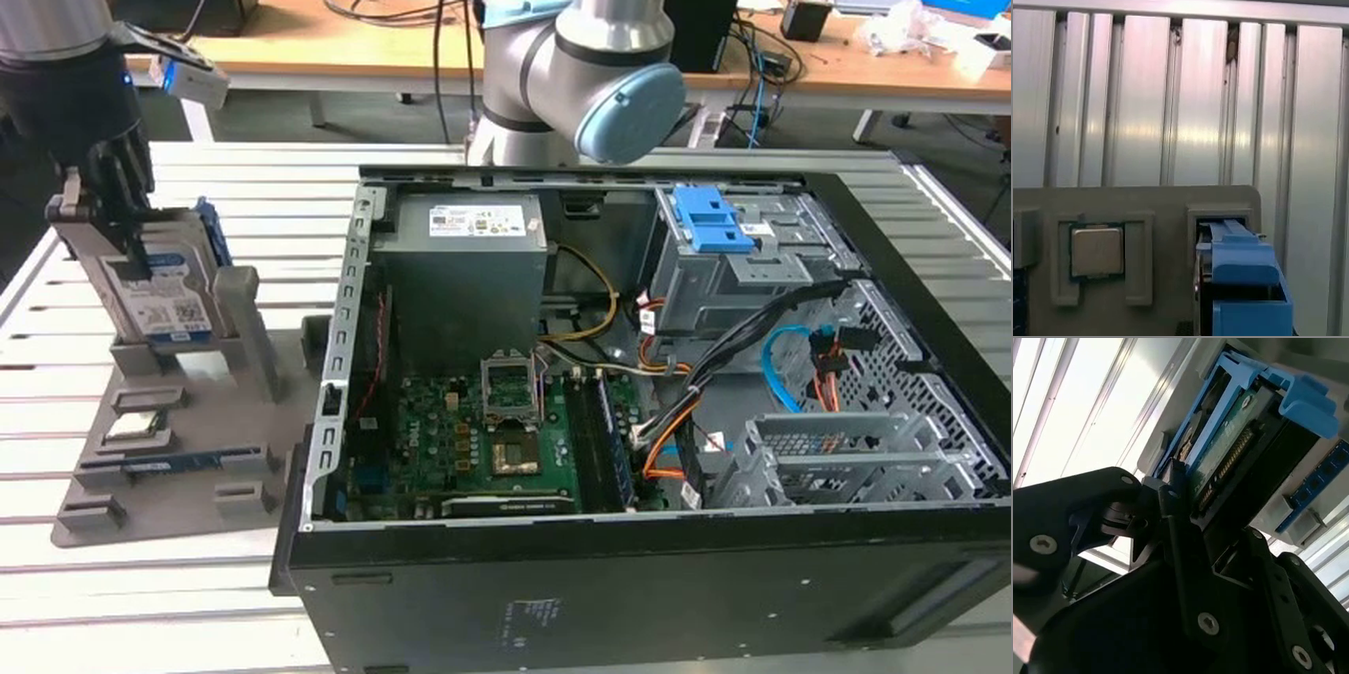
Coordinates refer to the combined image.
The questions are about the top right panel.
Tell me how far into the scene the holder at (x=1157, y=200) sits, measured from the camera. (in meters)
0.275 meters
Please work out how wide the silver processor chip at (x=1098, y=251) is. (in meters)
0.033 meters
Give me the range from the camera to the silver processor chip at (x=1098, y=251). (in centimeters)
26.6 centimeters
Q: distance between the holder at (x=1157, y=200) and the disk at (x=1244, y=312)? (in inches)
6.6 inches
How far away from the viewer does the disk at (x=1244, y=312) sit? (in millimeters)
113 millimeters
